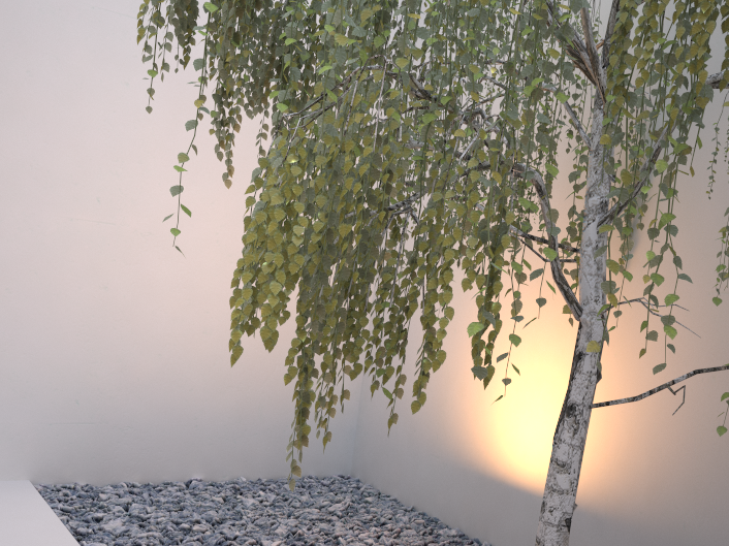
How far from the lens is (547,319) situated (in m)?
3.45

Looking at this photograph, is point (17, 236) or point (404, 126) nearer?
point (404, 126)

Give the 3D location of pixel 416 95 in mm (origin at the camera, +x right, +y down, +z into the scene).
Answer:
(96, -347, 1798)

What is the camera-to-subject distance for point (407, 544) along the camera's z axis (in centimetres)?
355

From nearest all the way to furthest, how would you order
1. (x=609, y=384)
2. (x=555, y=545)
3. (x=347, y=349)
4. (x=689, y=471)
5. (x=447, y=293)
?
1. (x=447, y=293)
2. (x=347, y=349)
3. (x=555, y=545)
4. (x=689, y=471)
5. (x=609, y=384)

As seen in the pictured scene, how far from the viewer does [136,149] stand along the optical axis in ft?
14.0

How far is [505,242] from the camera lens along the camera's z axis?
60.3 inches

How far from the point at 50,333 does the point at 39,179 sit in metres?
0.64

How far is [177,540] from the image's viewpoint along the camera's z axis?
3.43m

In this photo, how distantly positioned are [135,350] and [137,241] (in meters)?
0.49

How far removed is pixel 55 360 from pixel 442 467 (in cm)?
171

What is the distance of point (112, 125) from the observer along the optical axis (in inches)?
166

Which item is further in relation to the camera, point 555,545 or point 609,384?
point 609,384

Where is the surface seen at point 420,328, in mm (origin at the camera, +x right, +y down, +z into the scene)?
(262, 269, 4320)

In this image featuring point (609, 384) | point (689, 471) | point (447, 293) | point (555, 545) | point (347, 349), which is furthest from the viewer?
point (609, 384)

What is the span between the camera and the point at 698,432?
2.66m

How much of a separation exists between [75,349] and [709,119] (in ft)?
9.32

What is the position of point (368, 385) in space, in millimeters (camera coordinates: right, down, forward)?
(15, 596, 4729)

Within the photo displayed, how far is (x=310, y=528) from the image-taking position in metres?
3.74

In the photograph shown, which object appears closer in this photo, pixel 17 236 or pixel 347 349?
pixel 347 349

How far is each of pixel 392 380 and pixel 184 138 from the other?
4.81 feet

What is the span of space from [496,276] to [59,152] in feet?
9.91

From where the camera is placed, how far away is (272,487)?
14.3 ft
